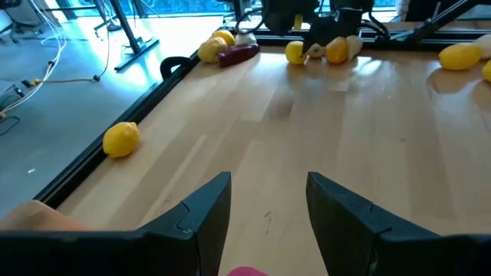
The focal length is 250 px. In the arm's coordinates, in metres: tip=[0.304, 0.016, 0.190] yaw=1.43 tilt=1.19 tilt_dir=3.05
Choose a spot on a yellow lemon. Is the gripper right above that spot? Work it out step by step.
Yellow lemon: pixel (121, 135)
Spot straight below the gripper: below the image
Error right in the image: about -0.246 m
Error up in the image: about 0.245 m
Image right, in the arm's axes = (cos(yaw), sin(yaw)) = (cos(1.43), sin(1.43)) = (0.140, 0.990)
Image up, in the arm's axes = (-sin(yaw), cos(yaw)) = (-0.990, 0.140)
Move = error right * image right + error up * image up = -0.246 * (0.140, 0.990) + 0.245 * (-0.990, 0.140) = (-0.277, -0.209) m
Target = tip + move = (0.304, 0.016) + (-0.277, -0.209) = (0.027, -0.193) m
Distance to move = sqrt((-0.277)^2 + (-0.209)^2) = 0.347 m
Lined up (within 0.02 m)? 0.347 >= 0.02, so no
